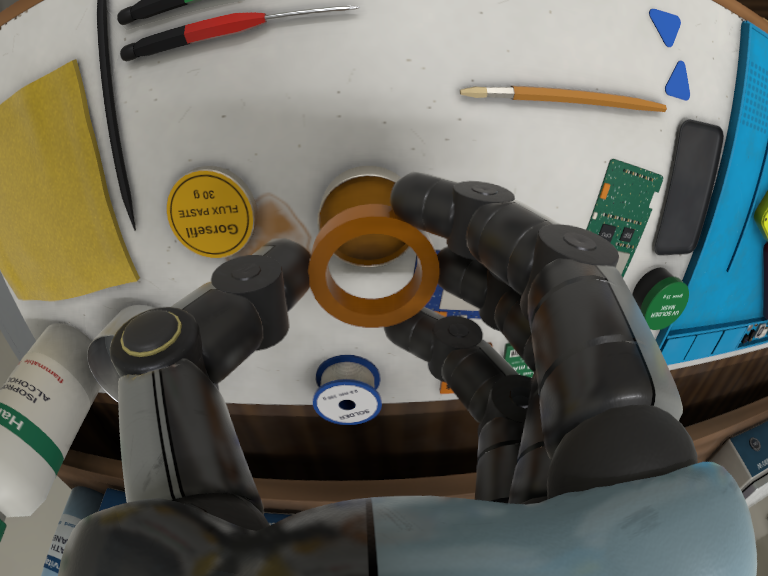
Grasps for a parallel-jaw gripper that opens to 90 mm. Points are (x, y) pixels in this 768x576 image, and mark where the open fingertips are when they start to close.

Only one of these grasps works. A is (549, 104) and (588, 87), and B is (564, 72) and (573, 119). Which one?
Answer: B

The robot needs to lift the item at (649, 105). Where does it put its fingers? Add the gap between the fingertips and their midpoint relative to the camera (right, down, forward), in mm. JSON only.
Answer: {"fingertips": [[572, 122], [575, 69]], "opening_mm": 30, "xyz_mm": [101, -102, 168]}

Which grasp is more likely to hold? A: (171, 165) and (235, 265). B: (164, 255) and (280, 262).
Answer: A

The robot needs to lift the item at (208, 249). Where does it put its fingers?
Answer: [[165, 166], [260, 255]]

